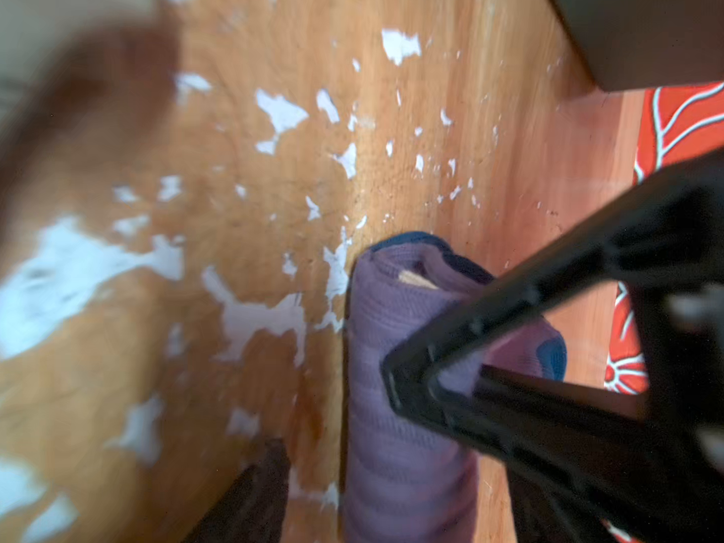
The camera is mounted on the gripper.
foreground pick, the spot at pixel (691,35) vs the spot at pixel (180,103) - the spot at pixel (180,103)
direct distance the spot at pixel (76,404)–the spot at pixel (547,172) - 9.7in
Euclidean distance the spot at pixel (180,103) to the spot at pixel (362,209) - 2.2in
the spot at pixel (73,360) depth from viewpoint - 2.8in
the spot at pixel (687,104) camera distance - 15.9in
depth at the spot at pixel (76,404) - 2.8in
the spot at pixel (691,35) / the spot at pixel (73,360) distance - 12.1in
